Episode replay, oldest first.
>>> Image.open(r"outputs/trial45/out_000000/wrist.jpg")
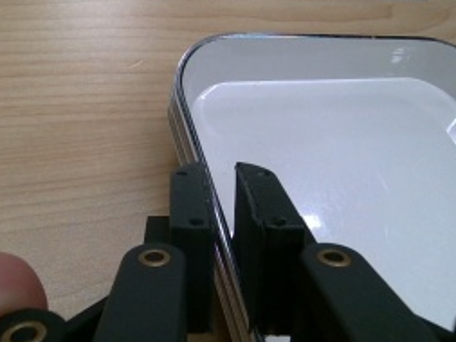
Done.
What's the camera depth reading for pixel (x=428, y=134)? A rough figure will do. The camera is 19 cm from pixel (x=428, y=134).
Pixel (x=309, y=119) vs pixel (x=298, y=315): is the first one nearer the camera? no
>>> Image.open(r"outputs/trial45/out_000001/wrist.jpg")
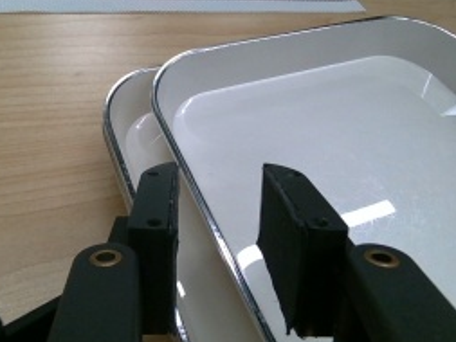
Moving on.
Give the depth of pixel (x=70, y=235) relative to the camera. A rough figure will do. About 13 cm from the camera.
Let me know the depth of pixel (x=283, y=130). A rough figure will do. Estimated at 18 cm.
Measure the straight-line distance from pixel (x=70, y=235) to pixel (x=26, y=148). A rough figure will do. Just about 4 cm.
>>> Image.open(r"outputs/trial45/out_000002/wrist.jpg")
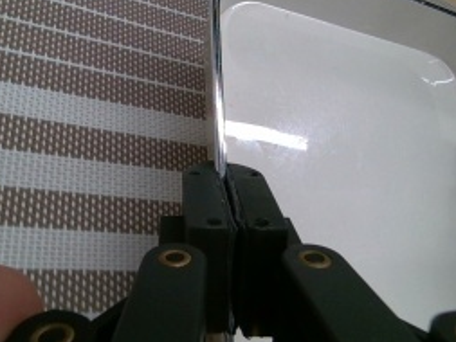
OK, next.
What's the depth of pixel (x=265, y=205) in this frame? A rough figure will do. It's roughly 9 cm from the lens.
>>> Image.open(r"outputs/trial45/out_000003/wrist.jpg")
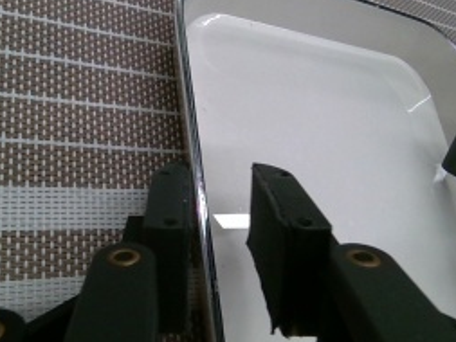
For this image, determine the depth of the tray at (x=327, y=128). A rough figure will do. The tray at (x=327, y=128) sits about 16 cm away.
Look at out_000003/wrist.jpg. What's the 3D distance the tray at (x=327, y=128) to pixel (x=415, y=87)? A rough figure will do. The distance is about 7 cm.
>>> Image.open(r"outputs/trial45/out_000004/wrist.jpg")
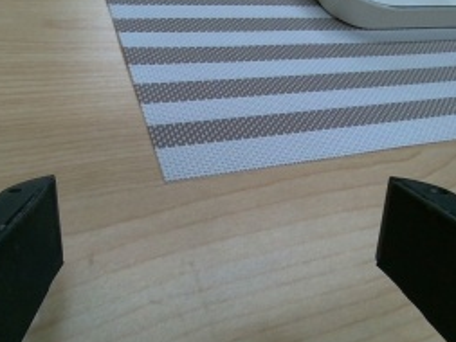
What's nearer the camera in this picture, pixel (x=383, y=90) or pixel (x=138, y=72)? Pretty sure it's pixel (x=138, y=72).
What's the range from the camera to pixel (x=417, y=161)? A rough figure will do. Close to 18 cm.
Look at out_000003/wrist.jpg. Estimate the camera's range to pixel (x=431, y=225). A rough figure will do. Around 17 cm.
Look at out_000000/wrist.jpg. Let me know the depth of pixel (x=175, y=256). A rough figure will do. Estimated at 7 cm.
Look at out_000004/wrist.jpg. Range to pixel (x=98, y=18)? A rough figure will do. It's 18 cm away.
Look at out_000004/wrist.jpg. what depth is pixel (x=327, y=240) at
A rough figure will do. About 14 cm.
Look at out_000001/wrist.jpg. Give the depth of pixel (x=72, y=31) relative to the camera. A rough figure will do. Maybe 20 cm.
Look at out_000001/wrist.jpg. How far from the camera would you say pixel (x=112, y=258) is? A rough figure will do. 7 cm or so.
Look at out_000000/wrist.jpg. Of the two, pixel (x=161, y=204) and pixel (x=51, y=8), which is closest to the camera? Should be pixel (x=161, y=204).
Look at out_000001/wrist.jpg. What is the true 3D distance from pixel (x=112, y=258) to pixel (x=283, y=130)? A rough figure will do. My estimate is 13 cm.
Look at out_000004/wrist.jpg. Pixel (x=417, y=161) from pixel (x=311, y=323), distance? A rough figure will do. Roughly 10 cm.
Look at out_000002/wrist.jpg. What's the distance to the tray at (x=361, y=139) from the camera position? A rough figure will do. It's about 18 cm away.
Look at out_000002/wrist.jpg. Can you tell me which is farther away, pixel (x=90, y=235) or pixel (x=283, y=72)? My answer is pixel (x=283, y=72).
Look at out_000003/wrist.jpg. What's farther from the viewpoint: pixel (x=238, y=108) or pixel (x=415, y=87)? Pixel (x=415, y=87) is deeper.
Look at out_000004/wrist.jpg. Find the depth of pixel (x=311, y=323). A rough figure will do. 12 cm, roughly.
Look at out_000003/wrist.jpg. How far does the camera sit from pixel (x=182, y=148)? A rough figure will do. I'd say 12 cm.
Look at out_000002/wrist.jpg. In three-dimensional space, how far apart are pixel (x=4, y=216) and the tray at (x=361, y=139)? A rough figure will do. About 15 cm.
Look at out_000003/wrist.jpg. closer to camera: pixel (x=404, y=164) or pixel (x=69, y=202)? It looks like pixel (x=69, y=202) is nearer.
